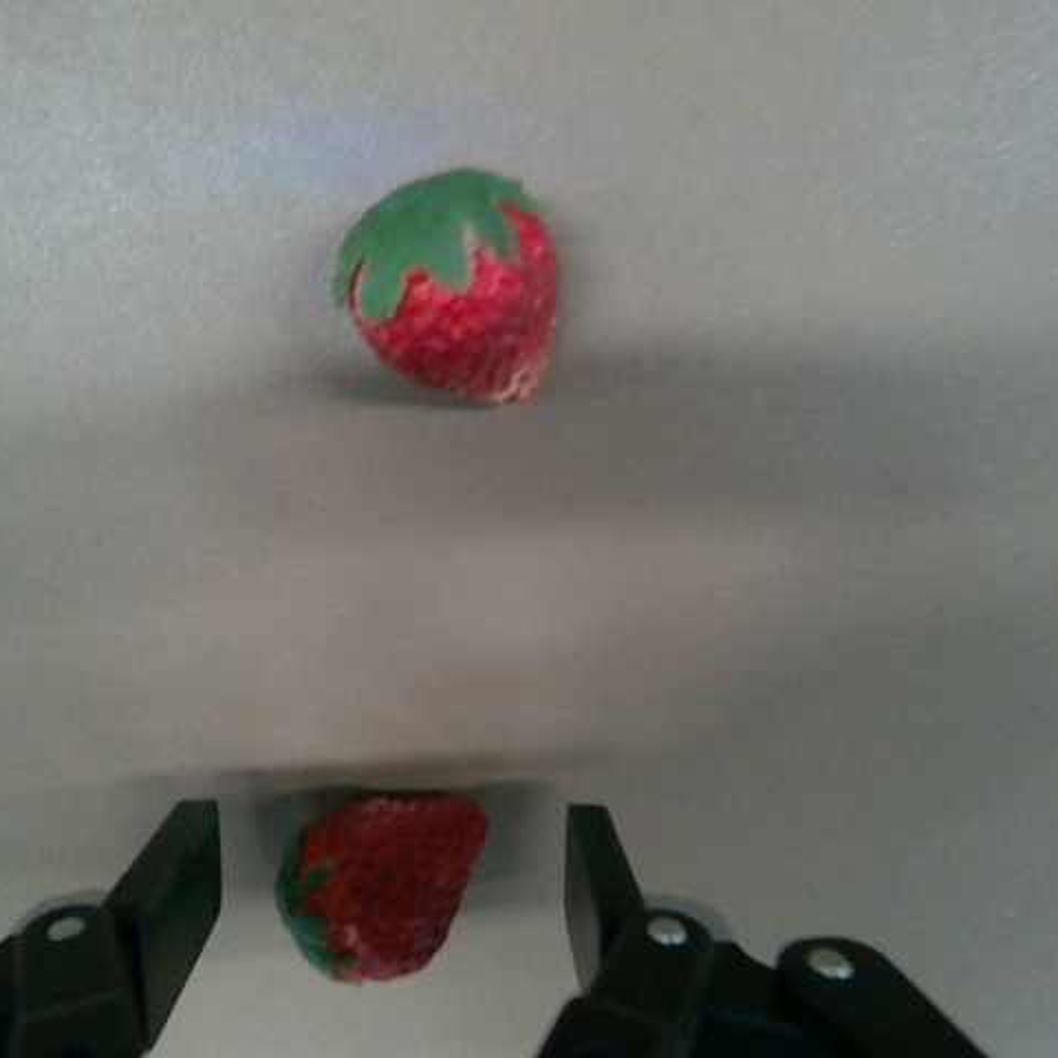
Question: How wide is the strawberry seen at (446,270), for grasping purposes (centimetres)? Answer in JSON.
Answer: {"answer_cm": 3.1}

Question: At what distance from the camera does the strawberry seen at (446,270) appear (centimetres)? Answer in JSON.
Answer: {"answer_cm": 10.9}

